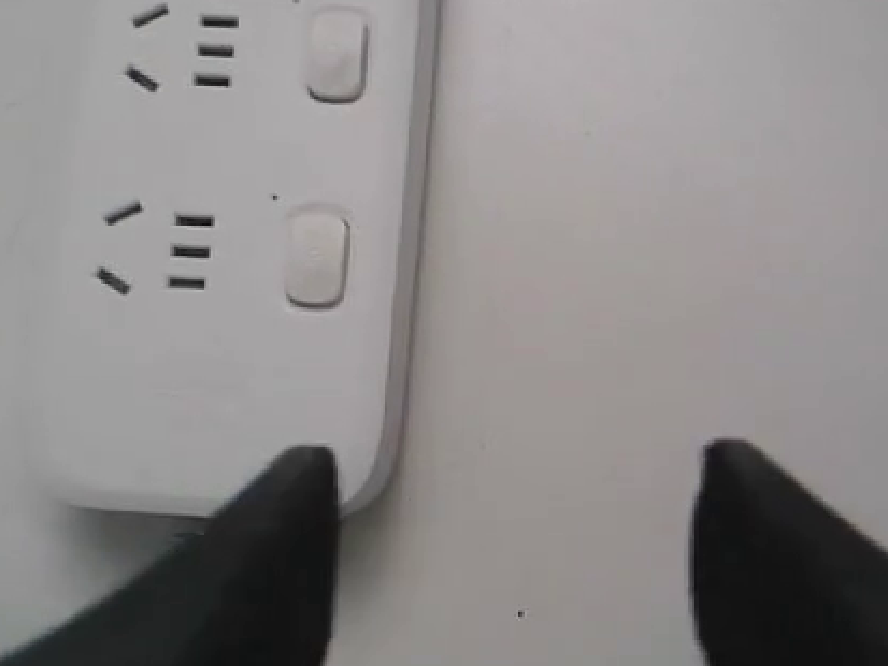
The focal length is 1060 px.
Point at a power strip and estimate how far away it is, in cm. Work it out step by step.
Position in the image: (224, 327)
Edges: (71, 142), (422, 174)
Apparent span = sqrt((422 - 71)^2 + (174 - 142)^2) = 352 px
True span ≈ 7.1 cm
Distance from the camera = focal length * true span / apparent span = 1060 * 7.1 / 352 = 21.4 cm
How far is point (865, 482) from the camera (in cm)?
22.5
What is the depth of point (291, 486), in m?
0.111
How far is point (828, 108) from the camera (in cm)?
24.1
